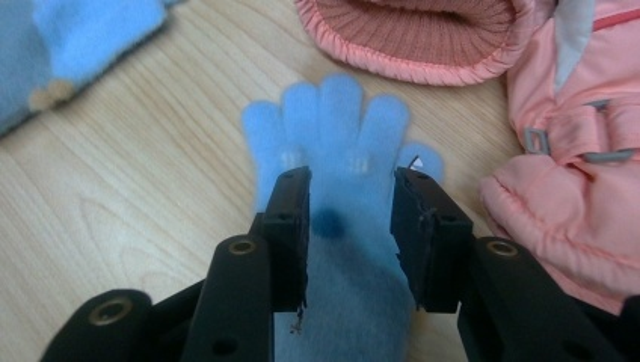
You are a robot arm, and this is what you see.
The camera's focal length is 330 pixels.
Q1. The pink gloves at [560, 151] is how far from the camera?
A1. about 11.6 cm

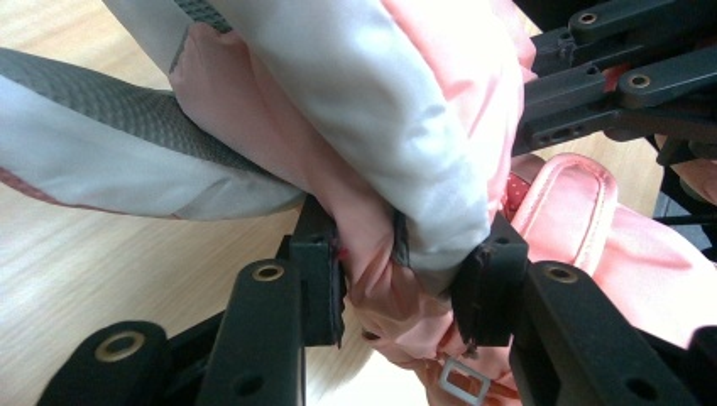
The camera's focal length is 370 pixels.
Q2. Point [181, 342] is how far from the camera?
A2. about 6.6 cm

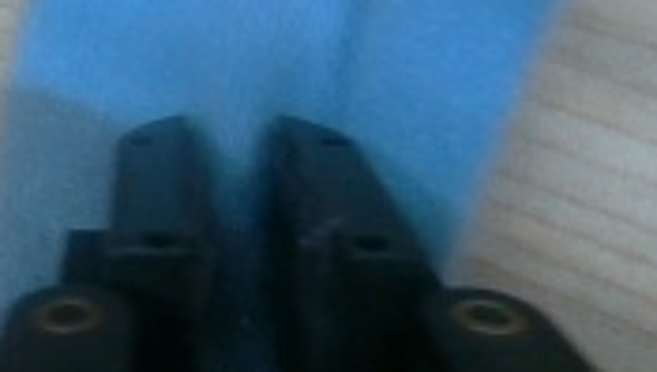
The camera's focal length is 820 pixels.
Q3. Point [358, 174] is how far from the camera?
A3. about 8.6 cm

